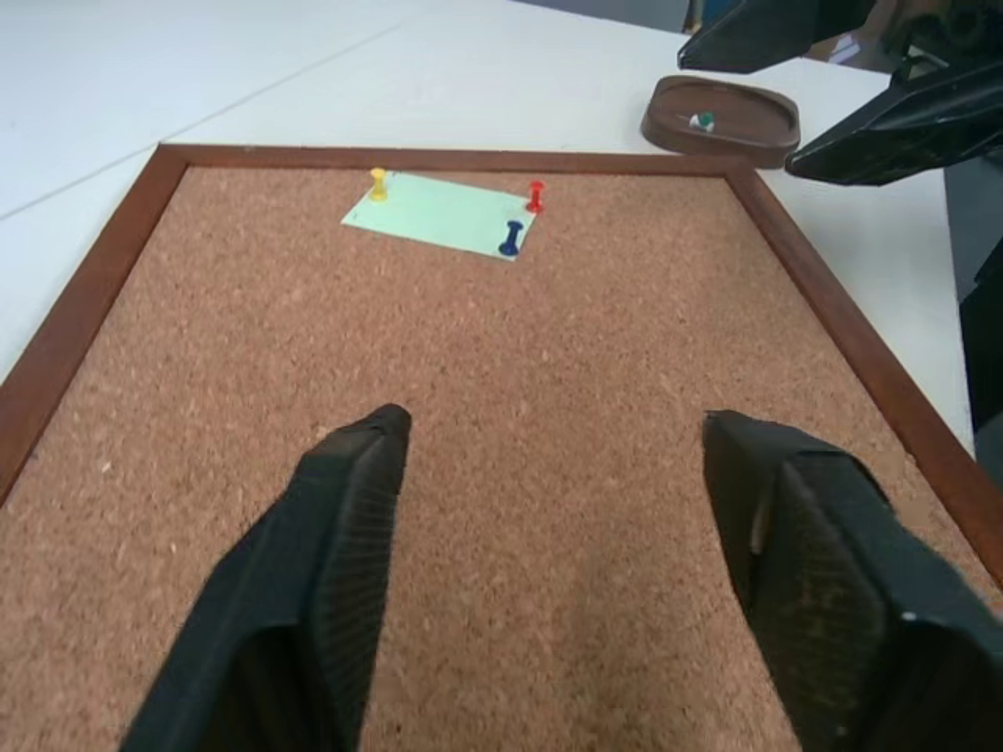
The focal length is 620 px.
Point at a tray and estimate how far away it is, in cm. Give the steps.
Location: (724, 118)
Endpoints: (647, 107), (800, 135)
Apparent size = sqrt((800 - 647)**2 + (135 - 107)**2) = 156 px
Real size ~ 8.8 cm
Depth = focal length * real size / apparent size = 620 * 8.8 / 156 = 35.0 cm
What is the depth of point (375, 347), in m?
0.209
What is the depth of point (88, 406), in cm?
18.5
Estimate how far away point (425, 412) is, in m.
0.190
